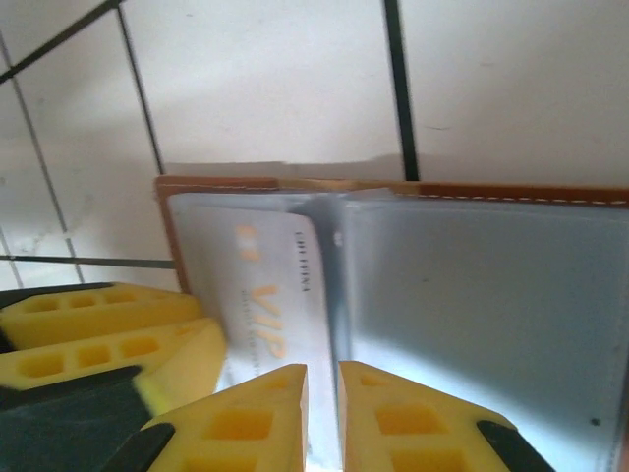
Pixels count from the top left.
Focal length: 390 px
Tell me how far into the scene the card holder at pixel (472, 295) sits, measured from the camera. Answer in cm.
8.5 cm

Check the photo: how much farther is the point at (375, 181) than the point at (543, 218) (cm)?
2.9 cm

Compute the depth of the point at (267, 195) in camera coordinates. Answer in cm.
10.9 cm

Which is closer: the point at (326, 437), the point at (578, 27)?
The point at (578, 27)

In this image, is the point at (558, 443) over 4 cm away from the camera?
Yes

Estimate how far the point at (543, 218) lies from the card holder at pixel (472, 295) in the physical scene. Answer in cm.
2.2 cm

At what distance from the camera does the point at (239, 392) appear (cm)?
7.5 cm

